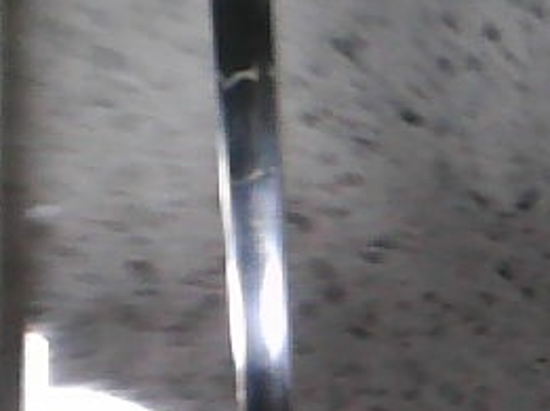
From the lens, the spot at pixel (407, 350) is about 6.5 inches away.
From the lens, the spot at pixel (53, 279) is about 6.5 inches away.
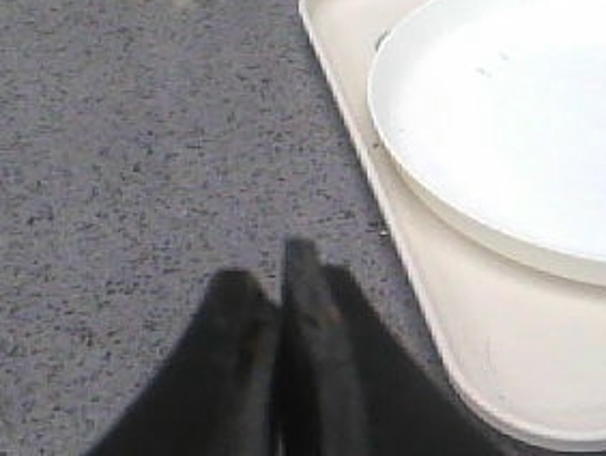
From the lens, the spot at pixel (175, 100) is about 16.9 inches away.
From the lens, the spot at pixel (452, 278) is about 13.6 inches away.
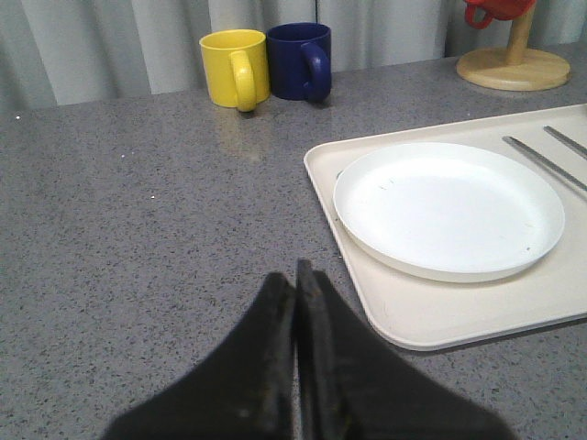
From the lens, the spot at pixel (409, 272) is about 13.2 inches away.
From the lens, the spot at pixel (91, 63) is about 25.5 inches away.
